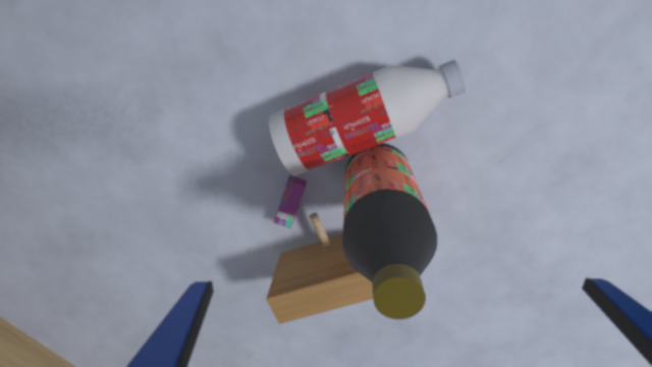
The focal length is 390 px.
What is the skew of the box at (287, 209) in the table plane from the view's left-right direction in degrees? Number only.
71

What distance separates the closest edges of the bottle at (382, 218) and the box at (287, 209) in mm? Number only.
41

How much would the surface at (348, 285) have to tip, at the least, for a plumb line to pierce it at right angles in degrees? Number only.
0

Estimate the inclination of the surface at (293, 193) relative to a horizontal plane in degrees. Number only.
0

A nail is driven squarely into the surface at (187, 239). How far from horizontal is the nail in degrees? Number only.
90

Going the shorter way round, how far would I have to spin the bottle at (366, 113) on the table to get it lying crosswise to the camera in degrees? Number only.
23

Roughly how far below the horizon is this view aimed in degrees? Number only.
67

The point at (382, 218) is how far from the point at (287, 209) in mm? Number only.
174

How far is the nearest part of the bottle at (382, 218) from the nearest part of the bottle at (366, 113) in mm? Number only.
6

